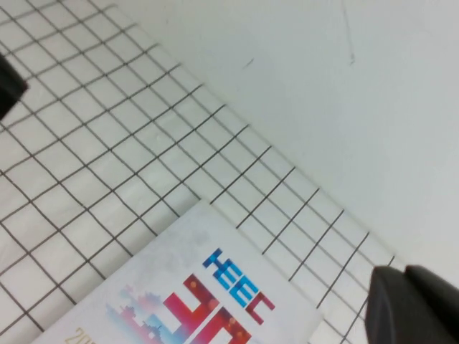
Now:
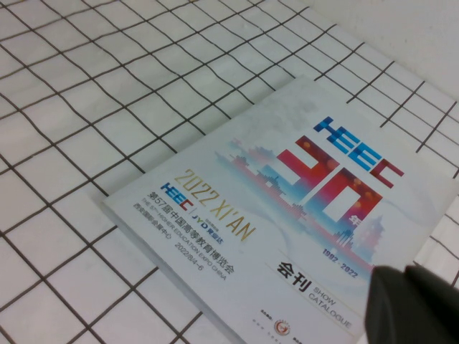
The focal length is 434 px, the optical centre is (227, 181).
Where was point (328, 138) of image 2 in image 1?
[214, 274]
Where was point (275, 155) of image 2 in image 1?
[161, 300]
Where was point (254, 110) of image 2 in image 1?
[152, 247]
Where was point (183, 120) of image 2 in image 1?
[84, 261]
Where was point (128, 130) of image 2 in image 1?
[27, 282]
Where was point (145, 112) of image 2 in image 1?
[47, 256]
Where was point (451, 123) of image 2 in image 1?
[333, 236]
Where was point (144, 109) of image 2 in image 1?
[47, 253]
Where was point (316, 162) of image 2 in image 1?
[199, 303]
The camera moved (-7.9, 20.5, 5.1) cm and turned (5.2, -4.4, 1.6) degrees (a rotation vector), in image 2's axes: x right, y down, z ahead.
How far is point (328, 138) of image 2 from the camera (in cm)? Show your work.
Match in image 1: (214, 274)
Lens distortion: small
With the camera's turn undone = (214, 274) rotated by (-5.2, 4.4, -1.6) degrees = (251, 316)
Disparity in y = 316 − 138 = 178 px
Pixels from centre = 316 − 181 = 135 px
Depth = (focal length × move down − pixels from centre × move ahead) / disparity = (434 × 20.5 − 135 × 5.1) / 178 = (8897 − 688.5) / 178 = 8208.5 / 178 = 46.1 cm
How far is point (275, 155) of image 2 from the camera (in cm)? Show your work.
Match in image 1: (161, 300)
Lens distortion: small
With the camera's turn undone = (161, 300) rotated by (-5.2, 4.4, -1.6) degrees = (197, 344)
Disparity in y = 344 − 155 = 189 px
Pixels from centre = 344 − 181 = 163 px
Depth = (focal length × move down − pixels from centre × move ahead) / disparity = (434 × 20.5 − 163 × 5.1) / 189 = (8897 − 831.3) / 189 = 8065.7 / 189 = 42.7 cm
